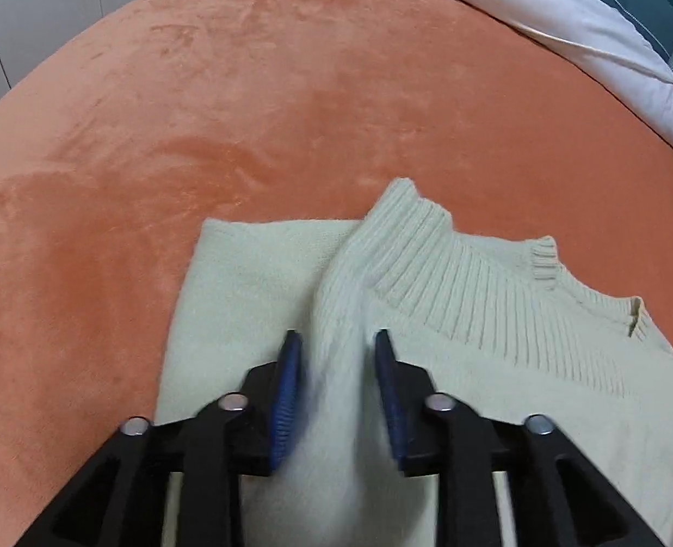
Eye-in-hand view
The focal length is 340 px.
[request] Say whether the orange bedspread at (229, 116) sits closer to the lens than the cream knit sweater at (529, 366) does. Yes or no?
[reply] no
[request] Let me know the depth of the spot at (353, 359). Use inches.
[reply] Around 4.7 in.
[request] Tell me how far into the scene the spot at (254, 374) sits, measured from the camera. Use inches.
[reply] Looks like 3.7 in.
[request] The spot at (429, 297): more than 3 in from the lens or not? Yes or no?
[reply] yes
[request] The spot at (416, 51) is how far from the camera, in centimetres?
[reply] About 30.3 cm.
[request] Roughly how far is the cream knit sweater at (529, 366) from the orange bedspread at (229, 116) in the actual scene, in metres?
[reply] approx 0.235 m
